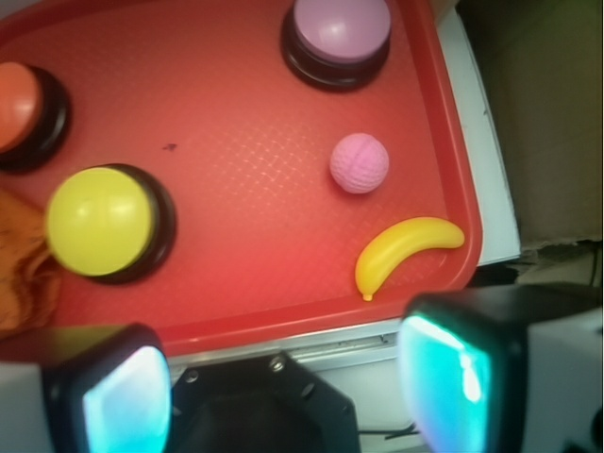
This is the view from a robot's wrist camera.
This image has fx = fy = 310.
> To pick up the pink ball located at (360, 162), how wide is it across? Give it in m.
0.039 metres or so.
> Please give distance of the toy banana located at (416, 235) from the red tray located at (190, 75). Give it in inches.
Around 8.5 inches.
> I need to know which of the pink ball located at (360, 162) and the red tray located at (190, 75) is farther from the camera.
The red tray, it's more distant.
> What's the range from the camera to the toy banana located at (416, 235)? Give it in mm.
Depth: 227 millimetres.
